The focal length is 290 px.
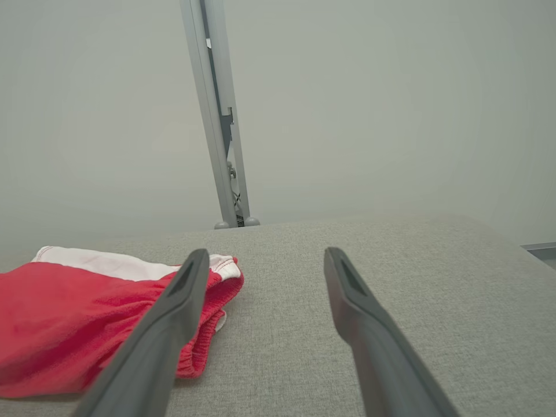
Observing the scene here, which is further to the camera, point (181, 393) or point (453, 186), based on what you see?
point (453, 186)

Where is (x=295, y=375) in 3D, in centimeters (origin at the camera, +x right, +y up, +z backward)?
(1.1, -11.4, -18.7)

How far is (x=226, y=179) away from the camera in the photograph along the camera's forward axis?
678 millimetres

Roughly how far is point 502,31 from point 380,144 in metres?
0.303

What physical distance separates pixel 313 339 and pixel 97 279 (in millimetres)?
216

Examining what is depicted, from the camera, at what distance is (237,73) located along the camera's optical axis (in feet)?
1.927

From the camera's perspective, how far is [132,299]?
0.186 metres

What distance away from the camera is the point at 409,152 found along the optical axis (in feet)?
2.229

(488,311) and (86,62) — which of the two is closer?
(488,311)

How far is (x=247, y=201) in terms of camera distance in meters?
0.708

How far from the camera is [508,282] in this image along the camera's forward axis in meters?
0.274

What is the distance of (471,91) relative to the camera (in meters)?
0.634

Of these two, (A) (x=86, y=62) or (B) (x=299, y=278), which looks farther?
(A) (x=86, y=62)

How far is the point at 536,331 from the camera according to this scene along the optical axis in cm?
21.7

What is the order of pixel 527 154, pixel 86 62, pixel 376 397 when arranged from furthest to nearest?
pixel 527 154 > pixel 86 62 > pixel 376 397

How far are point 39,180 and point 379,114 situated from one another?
76.9cm

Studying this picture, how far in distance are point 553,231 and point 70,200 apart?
1265 mm

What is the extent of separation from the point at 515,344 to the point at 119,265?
13.78 inches

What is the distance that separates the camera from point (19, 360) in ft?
0.535

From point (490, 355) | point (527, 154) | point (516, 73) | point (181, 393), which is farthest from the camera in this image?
point (527, 154)

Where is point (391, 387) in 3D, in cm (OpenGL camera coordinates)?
(2.3, -3.7, -5.7)

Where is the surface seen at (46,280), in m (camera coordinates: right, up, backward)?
(-0.241, -0.074, -0.276)

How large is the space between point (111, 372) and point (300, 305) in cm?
20.5
